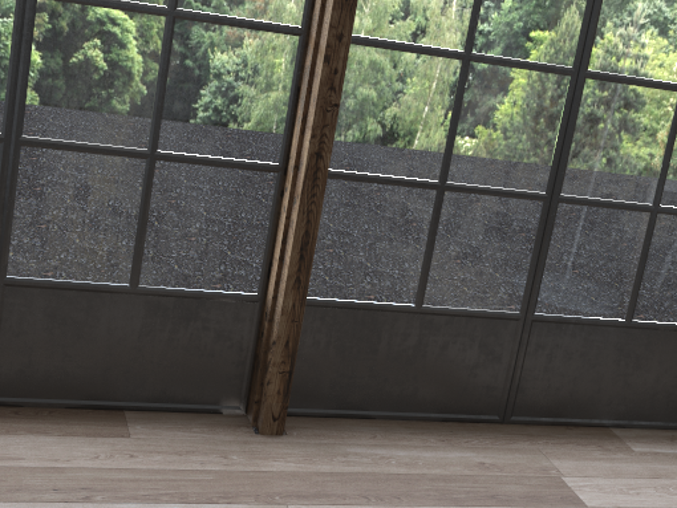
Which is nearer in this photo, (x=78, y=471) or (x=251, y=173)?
(x=78, y=471)

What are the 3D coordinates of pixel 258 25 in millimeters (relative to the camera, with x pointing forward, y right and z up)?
(3519, -244, 688)

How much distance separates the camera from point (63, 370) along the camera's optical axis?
369cm

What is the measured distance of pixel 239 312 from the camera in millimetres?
3791

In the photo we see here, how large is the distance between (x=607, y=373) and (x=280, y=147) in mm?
1509

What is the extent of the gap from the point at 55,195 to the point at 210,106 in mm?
532

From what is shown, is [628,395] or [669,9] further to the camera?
[628,395]

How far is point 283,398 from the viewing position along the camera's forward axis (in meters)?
3.76

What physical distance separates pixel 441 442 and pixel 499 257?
0.65 metres

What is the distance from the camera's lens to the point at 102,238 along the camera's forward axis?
3.59m

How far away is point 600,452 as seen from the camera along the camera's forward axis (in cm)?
408

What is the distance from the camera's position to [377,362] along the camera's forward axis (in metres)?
3.98

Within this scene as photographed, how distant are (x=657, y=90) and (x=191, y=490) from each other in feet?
6.66

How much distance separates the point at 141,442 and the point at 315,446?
1.81ft

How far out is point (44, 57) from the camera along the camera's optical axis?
3.39 metres

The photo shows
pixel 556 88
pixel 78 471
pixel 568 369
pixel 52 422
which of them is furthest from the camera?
pixel 568 369

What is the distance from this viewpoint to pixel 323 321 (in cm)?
388

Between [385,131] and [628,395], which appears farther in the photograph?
[628,395]

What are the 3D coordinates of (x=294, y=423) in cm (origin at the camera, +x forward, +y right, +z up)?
(390, -14, -56)

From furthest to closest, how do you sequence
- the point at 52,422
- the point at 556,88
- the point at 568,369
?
the point at 568,369 → the point at 556,88 → the point at 52,422

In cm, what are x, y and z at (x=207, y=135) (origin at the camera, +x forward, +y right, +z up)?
(359, -40, 36)

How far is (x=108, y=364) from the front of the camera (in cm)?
372

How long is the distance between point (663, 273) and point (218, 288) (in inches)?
63.4
